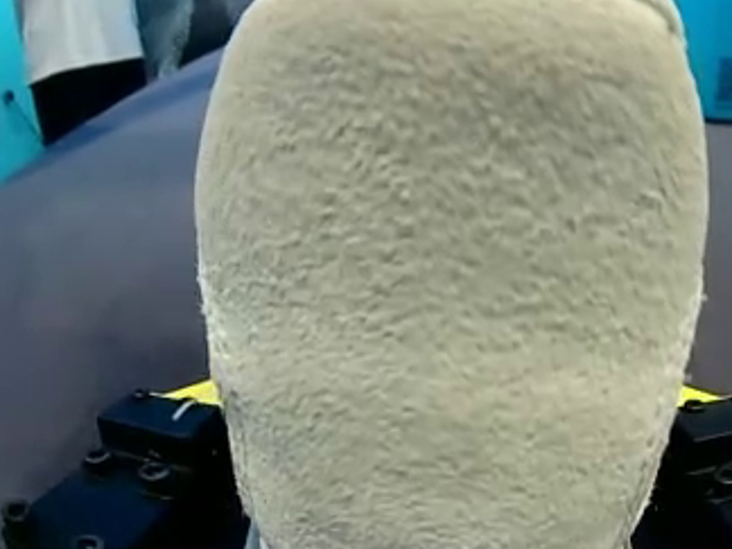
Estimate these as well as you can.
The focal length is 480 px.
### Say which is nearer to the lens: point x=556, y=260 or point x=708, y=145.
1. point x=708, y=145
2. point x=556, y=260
2

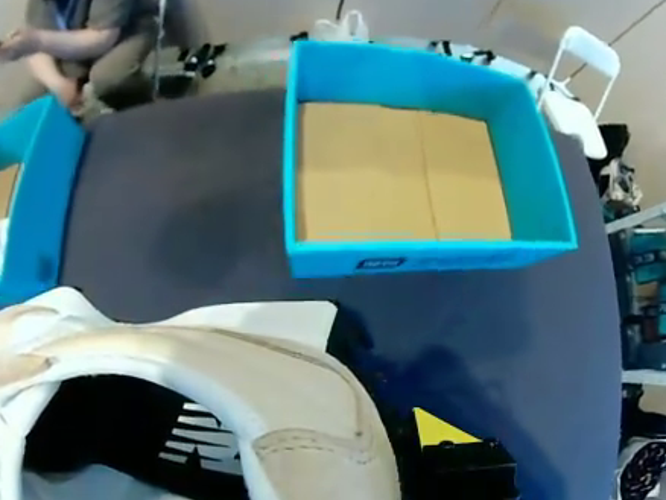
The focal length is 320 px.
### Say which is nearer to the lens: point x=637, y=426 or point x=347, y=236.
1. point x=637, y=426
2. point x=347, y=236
2

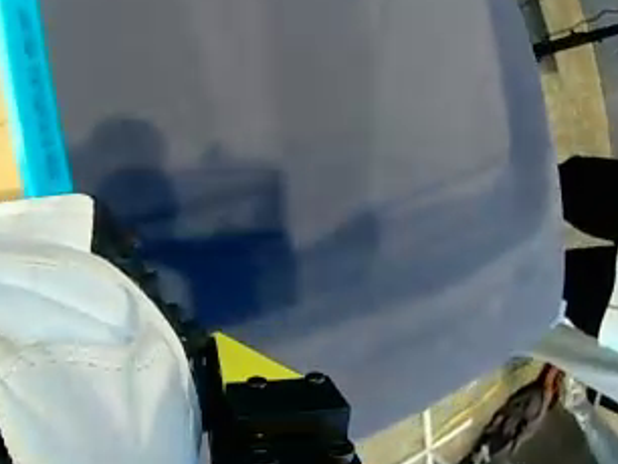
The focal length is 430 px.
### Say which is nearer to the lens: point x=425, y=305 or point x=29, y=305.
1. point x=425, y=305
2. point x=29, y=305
2

